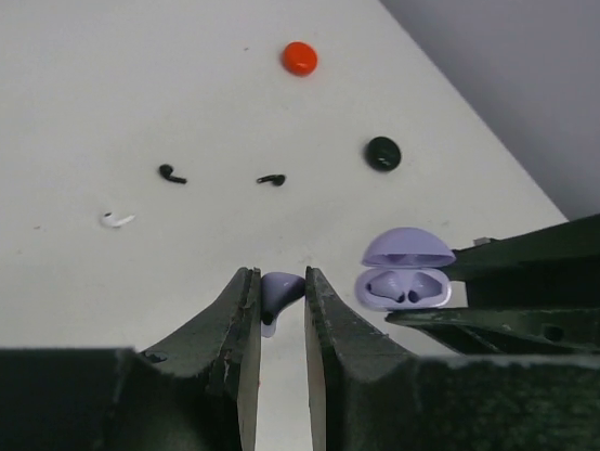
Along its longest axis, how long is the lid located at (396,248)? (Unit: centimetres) 4.1
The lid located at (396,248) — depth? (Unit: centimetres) 21.1
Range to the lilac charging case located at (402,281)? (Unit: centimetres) 21.5
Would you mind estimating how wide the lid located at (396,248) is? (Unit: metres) 0.020
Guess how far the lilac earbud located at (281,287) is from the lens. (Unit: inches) 5.7
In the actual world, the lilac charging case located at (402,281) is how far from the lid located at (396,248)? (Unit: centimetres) 1.8
